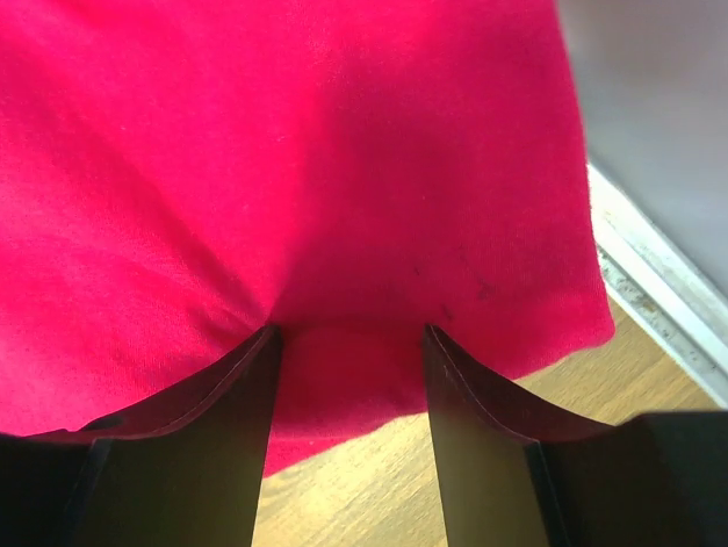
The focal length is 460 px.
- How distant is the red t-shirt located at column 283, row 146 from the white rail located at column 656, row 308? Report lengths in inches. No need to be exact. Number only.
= 8
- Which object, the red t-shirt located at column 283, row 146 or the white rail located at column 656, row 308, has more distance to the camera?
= white rail
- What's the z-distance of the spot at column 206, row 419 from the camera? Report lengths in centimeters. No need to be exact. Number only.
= 8
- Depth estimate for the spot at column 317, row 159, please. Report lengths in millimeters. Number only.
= 152
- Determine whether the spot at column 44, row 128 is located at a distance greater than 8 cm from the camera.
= yes
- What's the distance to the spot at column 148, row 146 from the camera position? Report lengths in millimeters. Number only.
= 151
